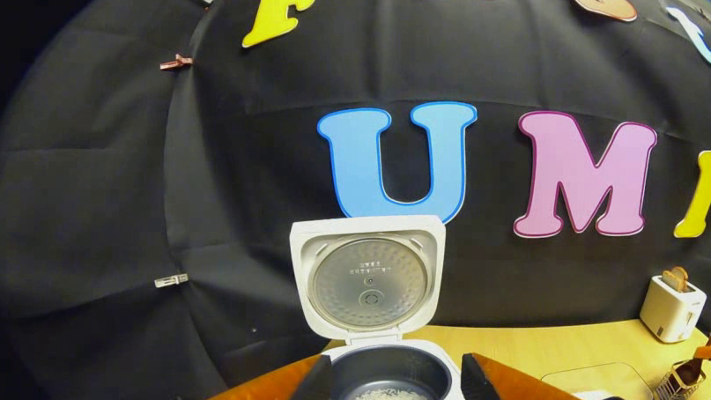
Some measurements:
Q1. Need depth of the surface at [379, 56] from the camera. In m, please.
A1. 0.553 m

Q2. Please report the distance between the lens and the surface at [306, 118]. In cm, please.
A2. 63.5 cm

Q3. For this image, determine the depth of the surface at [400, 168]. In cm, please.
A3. 58.8 cm

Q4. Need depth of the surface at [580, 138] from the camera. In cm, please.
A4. 42.9 cm

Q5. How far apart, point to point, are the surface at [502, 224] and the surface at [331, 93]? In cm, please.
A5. 50.3 cm

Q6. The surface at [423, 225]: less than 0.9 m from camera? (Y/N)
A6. Y

